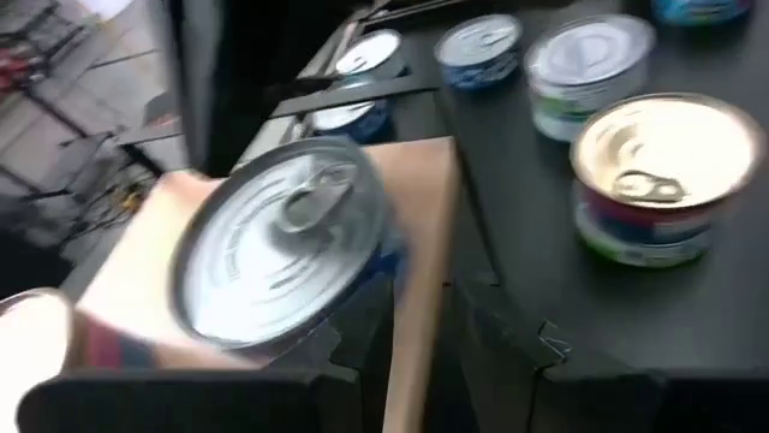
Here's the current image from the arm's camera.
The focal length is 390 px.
Query: Sideways distance, fingertips to the silver tin near (373, 59)? Measure in m. Round it.
Result: left: 0.03 m
Query: wrist cam says up or down from the tool axis for the silver tin near (373, 59)?
Result: up
Query: Please give the horizontal and the vertical move that line up the jaws with the blue-and-white can near (358, 120). Measure in m. Round it.
Result: left: 0.04 m, up: 0.01 m
Query: Along the line the hand is pointing, how far ahead of the fingertips does the silver tin near (373, 59) lie? Measure in m. Round it.
Result: about 0.41 m
